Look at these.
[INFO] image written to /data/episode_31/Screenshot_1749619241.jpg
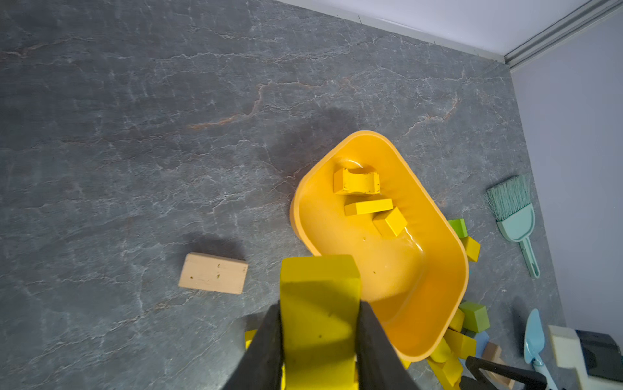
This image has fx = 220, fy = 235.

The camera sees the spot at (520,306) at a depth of seventeen inches.
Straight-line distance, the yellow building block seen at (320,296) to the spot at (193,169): nine inches.
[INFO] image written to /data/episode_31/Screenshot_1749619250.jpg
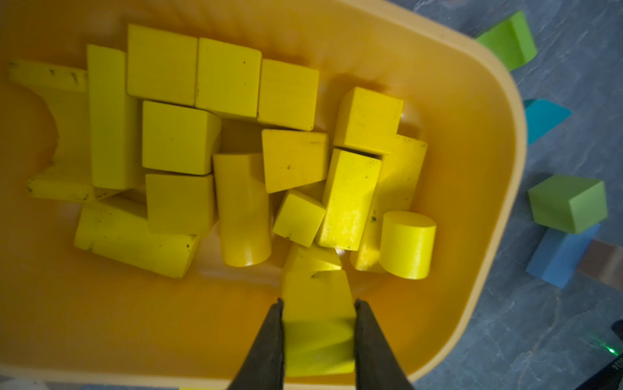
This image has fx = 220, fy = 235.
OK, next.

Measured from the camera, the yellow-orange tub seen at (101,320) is four inches away.
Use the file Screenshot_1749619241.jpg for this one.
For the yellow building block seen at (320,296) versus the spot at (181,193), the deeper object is the spot at (181,193).
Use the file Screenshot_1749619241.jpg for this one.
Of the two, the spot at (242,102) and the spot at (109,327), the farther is the spot at (242,102).
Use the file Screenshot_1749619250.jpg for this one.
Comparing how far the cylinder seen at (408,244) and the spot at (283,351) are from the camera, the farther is the cylinder seen at (408,244).
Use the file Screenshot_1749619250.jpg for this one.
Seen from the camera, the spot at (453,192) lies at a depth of five inches.
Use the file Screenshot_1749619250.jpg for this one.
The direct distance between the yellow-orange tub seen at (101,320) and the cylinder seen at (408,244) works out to six inches.
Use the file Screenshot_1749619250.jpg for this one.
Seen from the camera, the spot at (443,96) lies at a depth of five inches.
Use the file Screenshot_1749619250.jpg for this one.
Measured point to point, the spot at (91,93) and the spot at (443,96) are seven inches apart.
